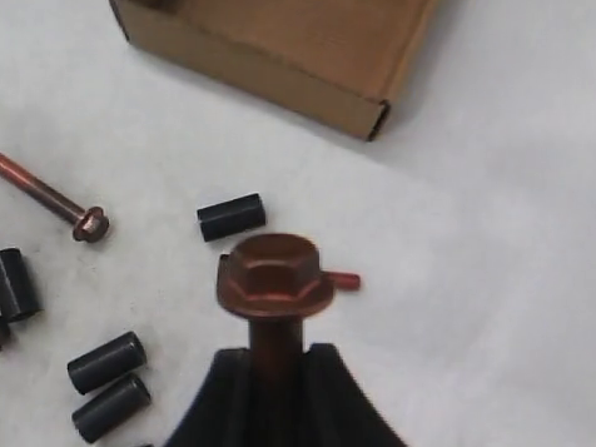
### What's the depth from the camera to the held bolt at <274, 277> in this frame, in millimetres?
97 mm, roughly.

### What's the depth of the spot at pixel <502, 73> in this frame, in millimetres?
316 mm, roughly.

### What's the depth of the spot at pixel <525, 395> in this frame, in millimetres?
299 mm, roughly.

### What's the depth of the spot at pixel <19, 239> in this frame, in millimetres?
290 mm, roughly.

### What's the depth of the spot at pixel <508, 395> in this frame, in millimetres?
298 mm, roughly.

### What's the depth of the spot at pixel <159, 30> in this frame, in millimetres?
275 mm, roughly.

